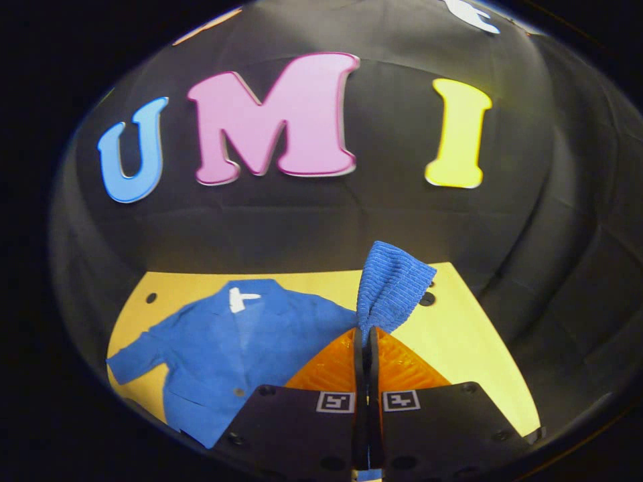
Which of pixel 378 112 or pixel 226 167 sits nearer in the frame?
pixel 378 112

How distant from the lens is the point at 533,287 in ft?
1.49

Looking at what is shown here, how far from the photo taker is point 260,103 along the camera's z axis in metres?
0.34

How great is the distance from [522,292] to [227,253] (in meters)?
1.03

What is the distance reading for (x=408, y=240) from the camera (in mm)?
567

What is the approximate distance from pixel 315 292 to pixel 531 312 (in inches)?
31.04

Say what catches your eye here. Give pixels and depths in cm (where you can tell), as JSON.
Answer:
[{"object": "flat yellow tabletop", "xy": [469, 348], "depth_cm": 33.7}, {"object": "ribbed cuff", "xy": [395, 284]}, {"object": "blue corduroy jacket", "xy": [234, 354], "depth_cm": 40.0}]

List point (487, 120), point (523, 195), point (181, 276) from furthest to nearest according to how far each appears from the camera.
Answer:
1. point (181, 276)
2. point (523, 195)
3. point (487, 120)

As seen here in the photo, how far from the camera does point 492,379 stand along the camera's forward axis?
0.24 meters

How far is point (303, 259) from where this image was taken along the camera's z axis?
0.62 m

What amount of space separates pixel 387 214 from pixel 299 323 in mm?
374

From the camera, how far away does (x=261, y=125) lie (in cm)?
37.6

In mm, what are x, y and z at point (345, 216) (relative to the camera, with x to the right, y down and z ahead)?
(59, -68, 523)

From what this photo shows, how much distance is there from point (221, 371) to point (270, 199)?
1.520 feet

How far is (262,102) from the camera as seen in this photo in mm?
342

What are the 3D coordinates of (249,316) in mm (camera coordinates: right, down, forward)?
(-197, 220, 510)

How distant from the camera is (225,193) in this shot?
1.581 ft
